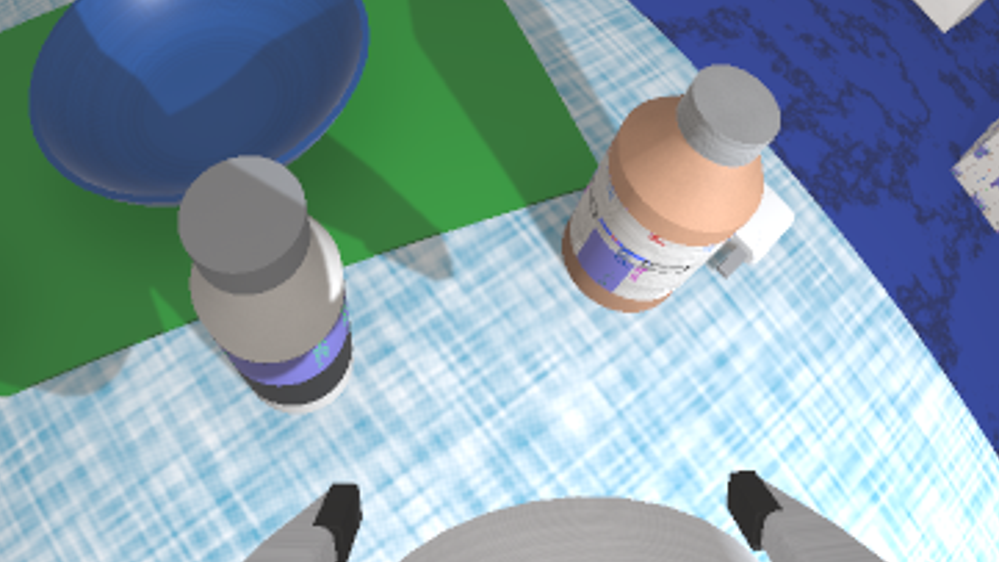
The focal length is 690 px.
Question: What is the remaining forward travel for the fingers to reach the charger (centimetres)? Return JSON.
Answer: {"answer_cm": 13.5}

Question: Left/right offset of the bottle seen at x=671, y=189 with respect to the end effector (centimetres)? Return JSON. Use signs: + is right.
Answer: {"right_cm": 4.1}

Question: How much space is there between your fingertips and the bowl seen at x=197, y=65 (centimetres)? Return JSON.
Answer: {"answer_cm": 25.1}

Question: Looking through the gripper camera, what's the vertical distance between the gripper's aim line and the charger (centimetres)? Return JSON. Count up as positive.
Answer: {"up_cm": 5.5}

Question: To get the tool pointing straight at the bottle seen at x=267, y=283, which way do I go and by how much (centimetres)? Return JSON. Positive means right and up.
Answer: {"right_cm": -6.5, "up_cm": 6.0}

